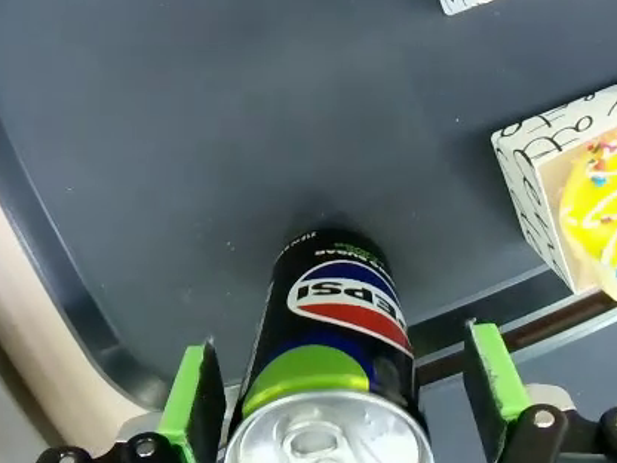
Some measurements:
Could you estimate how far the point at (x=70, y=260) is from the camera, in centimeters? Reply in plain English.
The point at (x=70, y=260) sits 23.8 cm from the camera.
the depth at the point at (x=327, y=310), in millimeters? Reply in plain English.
From the viewpoint of this photo, the point at (x=327, y=310) is 151 mm away.
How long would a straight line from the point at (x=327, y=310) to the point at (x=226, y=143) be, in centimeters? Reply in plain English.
Measured in 3D, the distance from the point at (x=327, y=310) to the point at (x=226, y=143) is 9.5 cm.
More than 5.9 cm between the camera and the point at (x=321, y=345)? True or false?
true
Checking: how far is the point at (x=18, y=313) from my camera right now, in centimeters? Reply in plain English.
The z-distance from the camera to the point at (x=18, y=313) is 25.3 cm.
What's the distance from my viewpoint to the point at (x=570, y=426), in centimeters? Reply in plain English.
The estimated depth of the point at (x=570, y=426) from the camera is 9.8 cm.
